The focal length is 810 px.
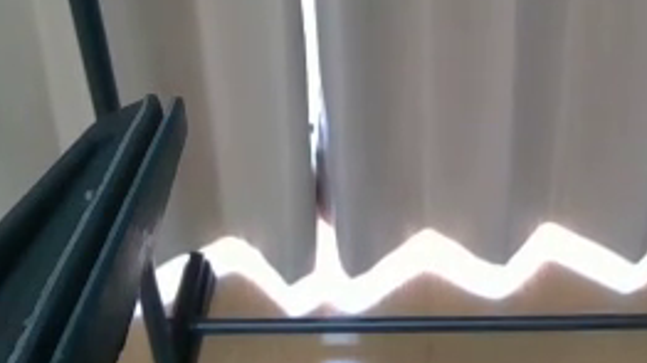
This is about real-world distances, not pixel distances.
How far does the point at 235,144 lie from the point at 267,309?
214 mm

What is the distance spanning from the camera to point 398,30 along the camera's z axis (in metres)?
0.86

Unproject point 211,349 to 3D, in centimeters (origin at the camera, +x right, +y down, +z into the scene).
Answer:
(-13.0, 19.9, 98.6)

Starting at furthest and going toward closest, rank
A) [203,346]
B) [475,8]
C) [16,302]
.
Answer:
[203,346] → [475,8] → [16,302]

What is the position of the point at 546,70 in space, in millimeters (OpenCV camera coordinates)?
(252, -126, 879)

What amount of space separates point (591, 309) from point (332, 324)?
32.5 cm

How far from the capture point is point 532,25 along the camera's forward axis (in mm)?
827

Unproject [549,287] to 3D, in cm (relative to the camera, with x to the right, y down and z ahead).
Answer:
(29.4, 13.7, 102.2)

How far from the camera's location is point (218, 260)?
1.09 meters

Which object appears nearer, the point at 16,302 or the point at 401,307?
the point at 16,302

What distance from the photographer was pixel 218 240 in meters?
1.09

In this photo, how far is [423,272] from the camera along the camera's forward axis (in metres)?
1.05

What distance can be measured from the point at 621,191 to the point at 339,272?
37.1 cm

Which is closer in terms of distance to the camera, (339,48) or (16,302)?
(16,302)

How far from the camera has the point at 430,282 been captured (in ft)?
3.42

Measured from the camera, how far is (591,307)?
99.0cm

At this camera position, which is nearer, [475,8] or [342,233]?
[475,8]

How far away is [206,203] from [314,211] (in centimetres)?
14.8

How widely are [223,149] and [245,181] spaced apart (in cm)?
4.8

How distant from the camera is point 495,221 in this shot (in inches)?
39.11

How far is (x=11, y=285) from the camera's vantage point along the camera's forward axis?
0.15 metres

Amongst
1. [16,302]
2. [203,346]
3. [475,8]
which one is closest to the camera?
[16,302]

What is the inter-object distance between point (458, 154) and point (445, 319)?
206 millimetres
